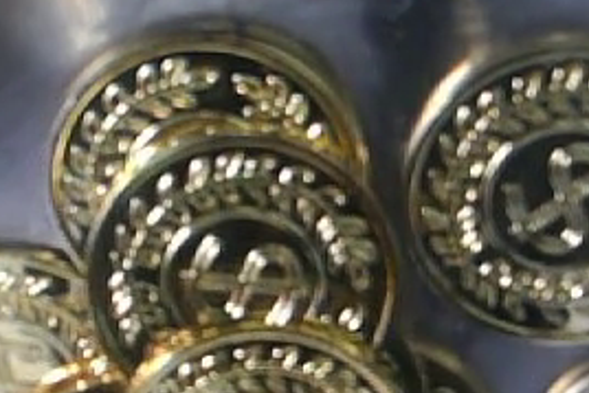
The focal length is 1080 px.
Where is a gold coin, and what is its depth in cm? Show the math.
Position in the image: (572, 170)
Edge pixels: (572, 36), (572, 341)
Size in pixels = 341 - 36 = 305 px
Actual size: about 3.4 cm
Depth = focal length * actual size / size in pixels = 1080 * 3.4 / 305 = 12.0 cm
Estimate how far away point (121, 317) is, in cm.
11.9
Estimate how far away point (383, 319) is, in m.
0.118
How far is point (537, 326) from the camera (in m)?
0.121
